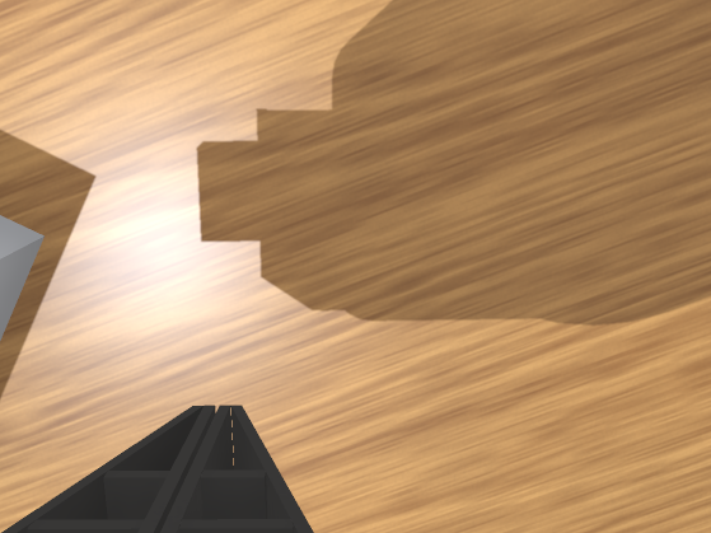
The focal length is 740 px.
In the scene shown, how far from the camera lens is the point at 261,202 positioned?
16.1cm

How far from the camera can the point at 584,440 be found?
177 mm

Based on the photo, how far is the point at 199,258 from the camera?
0.164 m

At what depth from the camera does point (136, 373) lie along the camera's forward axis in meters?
0.170

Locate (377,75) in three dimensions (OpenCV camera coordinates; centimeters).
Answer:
(0.5, -4.0, 15.6)

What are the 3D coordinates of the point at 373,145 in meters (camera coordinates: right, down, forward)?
(0.004, -0.026, 0.159)

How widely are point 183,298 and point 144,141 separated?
3.5 cm

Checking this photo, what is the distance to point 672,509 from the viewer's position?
182mm

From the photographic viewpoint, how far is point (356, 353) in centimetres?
17.0

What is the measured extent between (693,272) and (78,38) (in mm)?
143

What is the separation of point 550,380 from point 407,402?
0.034 metres

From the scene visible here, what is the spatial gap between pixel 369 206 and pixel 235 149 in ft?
0.103

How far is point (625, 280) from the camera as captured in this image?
16.8 centimetres

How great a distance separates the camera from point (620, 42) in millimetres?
155

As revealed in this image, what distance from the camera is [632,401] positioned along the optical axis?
0.574 feet

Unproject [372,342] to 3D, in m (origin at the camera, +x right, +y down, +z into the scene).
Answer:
(0.004, 0.018, 0.170)
